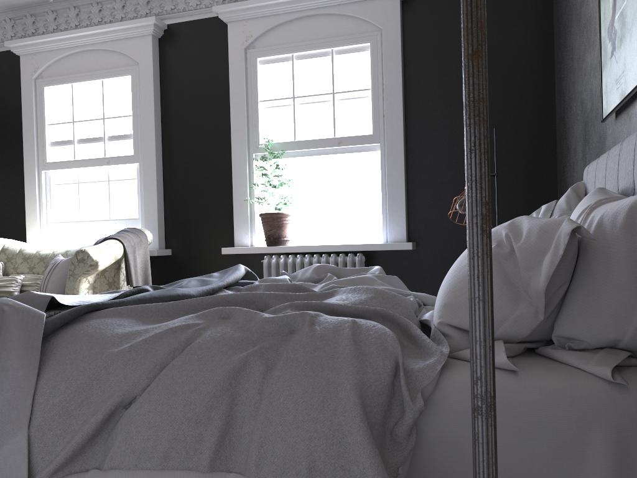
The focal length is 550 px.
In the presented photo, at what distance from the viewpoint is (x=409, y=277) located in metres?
5.52

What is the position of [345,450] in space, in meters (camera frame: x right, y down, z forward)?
(0.06, 0.48, 1.32)

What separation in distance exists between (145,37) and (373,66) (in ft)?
8.67

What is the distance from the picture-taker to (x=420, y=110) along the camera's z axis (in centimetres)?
546

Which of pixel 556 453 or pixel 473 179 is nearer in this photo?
pixel 473 179

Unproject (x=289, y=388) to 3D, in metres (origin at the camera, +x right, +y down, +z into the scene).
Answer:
(-0.08, 0.37, 1.46)

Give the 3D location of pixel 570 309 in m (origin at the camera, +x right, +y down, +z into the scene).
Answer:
(0.70, 0.16, 1.53)

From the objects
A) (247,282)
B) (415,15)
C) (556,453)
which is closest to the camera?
(556,453)

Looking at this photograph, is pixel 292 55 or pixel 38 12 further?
pixel 38 12

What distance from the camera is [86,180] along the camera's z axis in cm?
659

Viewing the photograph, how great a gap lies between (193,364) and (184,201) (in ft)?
15.9

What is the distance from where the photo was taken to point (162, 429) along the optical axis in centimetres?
151

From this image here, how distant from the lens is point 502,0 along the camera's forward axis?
5217 millimetres

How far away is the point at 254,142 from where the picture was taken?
19.2 feet

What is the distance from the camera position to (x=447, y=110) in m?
5.38

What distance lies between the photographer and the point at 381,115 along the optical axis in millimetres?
5461

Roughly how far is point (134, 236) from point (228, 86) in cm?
205

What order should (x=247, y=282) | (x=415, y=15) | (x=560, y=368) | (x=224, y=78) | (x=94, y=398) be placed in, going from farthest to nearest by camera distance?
(x=224, y=78), (x=415, y=15), (x=247, y=282), (x=94, y=398), (x=560, y=368)

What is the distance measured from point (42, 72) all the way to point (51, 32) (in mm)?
509

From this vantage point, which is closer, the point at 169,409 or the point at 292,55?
the point at 169,409

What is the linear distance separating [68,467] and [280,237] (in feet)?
13.5

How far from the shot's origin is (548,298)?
60.6 inches

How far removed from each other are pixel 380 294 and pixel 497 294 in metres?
0.56
